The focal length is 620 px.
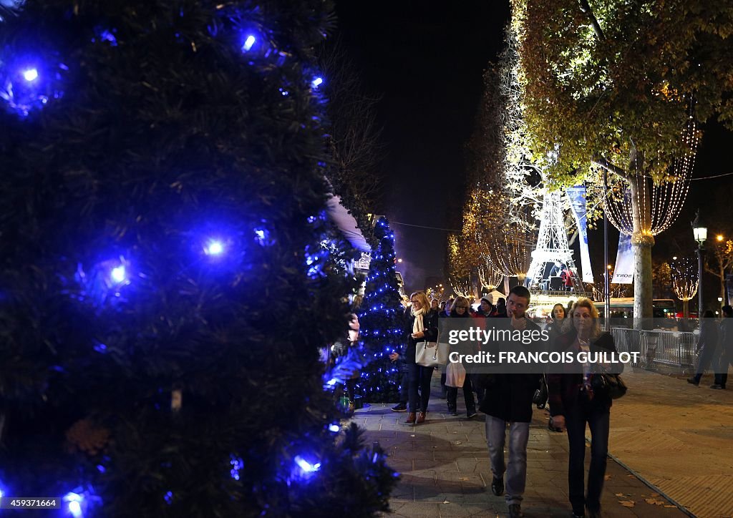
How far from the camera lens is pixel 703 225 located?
60.5 feet

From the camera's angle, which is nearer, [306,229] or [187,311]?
[187,311]

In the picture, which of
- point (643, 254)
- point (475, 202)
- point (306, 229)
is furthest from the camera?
point (475, 202)

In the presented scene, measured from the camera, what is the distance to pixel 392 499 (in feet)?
18.2

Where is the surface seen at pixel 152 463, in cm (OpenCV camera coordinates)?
(-77, 74, 225)

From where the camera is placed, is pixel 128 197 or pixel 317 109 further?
pixel 317 109

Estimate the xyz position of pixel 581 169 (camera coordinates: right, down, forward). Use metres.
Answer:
(6.09, -2.52, 17.59)

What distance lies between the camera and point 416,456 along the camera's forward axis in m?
7.28

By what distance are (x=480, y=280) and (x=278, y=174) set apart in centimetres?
5622

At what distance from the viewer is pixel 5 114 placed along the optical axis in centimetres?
237

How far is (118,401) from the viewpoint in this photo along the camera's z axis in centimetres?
243

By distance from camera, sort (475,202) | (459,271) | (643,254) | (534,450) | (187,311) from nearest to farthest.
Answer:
1. (187,311)
2. (534,450)
3. (643,254)
4. (475,202)
5. (459,271)

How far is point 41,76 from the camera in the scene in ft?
7.94

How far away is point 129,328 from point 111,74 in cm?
97

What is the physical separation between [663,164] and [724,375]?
557 cm

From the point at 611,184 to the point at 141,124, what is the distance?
23.0m

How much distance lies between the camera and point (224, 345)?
243cm

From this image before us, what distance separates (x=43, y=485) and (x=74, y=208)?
1.05 m

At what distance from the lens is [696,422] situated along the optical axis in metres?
9.81

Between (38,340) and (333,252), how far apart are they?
57.1 inches

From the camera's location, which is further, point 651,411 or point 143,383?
point 651,411

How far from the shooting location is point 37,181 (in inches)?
90.3

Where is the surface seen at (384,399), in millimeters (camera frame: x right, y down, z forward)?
(332, 2661, 11766)
